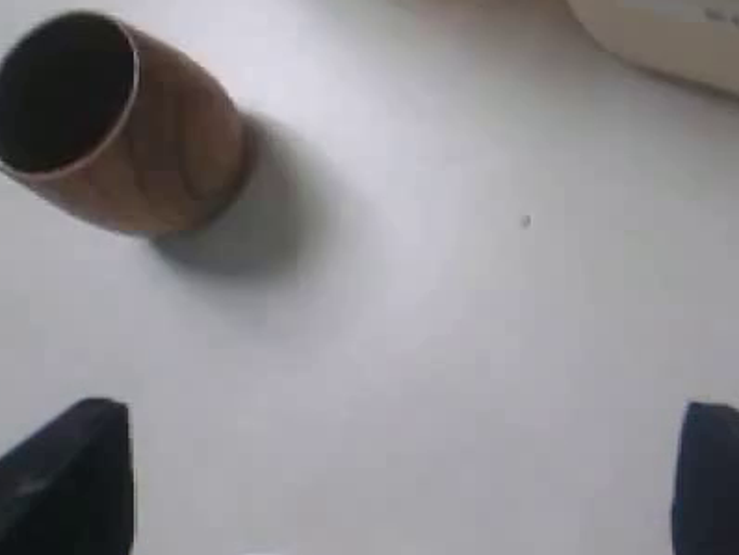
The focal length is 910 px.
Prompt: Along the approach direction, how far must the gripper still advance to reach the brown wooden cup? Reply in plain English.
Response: 0.205 metres forward.

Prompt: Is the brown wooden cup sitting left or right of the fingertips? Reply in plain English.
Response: Left for the brown wooden cup.

